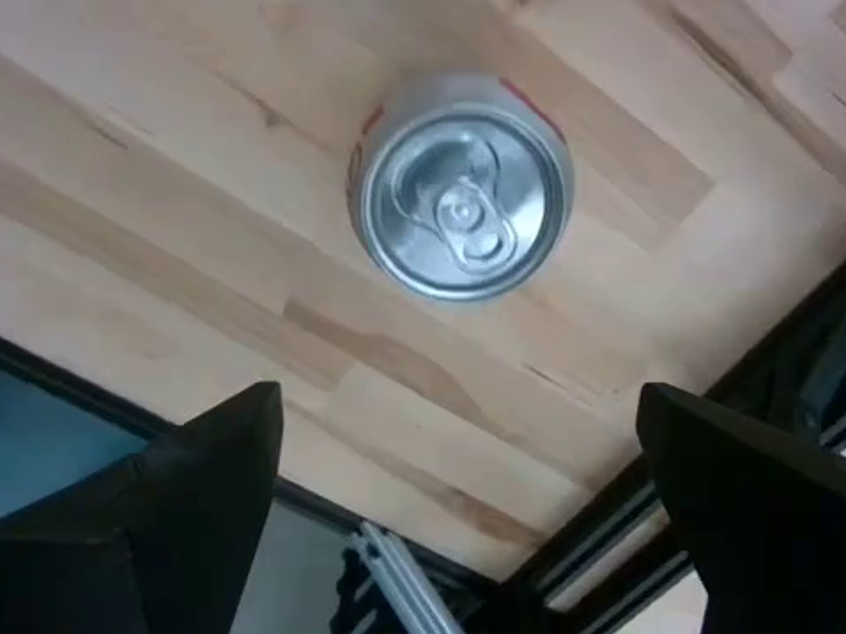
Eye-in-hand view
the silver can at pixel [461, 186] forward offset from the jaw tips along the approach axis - 2 inches
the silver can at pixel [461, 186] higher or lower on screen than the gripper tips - higher
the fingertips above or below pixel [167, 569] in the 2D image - above
